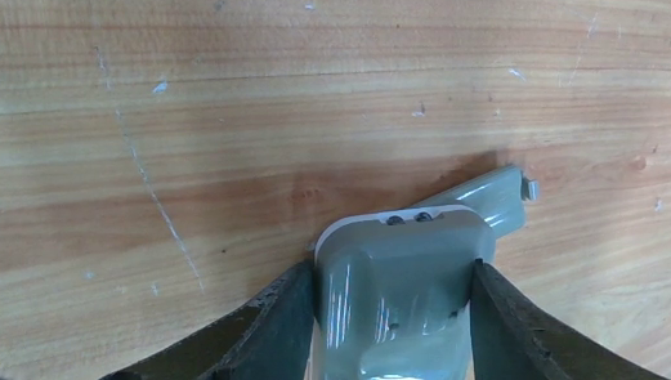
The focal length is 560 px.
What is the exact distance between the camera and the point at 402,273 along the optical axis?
134mm

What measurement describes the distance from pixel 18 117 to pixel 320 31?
0.061 metres

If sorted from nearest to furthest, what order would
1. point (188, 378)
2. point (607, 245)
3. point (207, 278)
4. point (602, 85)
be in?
point (188, 378)
point (207, 278)
point (602, 85)
point (607, 245)

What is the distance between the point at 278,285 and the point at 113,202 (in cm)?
3.9

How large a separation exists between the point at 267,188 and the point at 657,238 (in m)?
0.184

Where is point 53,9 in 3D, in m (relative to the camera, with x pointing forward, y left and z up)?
(0.103, 0.049, 0.031)

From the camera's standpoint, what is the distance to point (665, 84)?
0.186m

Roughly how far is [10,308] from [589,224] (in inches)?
7.20

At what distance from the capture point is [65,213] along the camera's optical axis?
0.390 feet

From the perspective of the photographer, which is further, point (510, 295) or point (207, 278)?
point (207, 278)

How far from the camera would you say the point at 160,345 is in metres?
0.143

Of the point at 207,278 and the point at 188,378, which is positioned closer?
the point at 188,378

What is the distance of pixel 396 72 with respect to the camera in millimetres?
137

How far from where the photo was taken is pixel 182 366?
8.1 centimetres

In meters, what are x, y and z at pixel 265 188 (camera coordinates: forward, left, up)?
(0.136, 0.016, 0.000)

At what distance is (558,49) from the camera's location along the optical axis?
157 millimetres

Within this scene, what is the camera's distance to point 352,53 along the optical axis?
0.130m

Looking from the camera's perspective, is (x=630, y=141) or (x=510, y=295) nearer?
(x=510, y=295)

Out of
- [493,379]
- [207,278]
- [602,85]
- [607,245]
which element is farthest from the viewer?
[607,245]

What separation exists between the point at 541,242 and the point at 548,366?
12.4cm

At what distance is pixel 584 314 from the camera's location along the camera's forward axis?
0.230 metres

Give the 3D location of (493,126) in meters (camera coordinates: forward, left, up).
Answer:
(0.159, -0.046, 0.018)

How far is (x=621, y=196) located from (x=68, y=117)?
18.6cm
